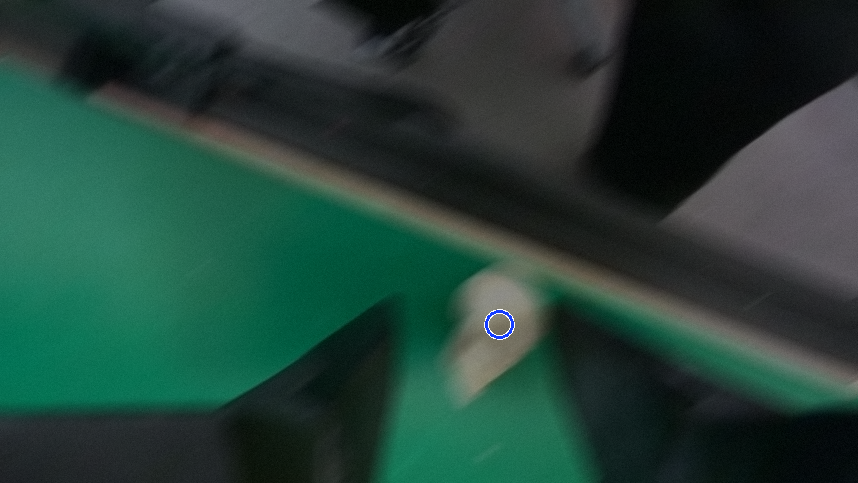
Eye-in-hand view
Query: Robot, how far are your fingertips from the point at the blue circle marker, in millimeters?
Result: ~13 millimetres
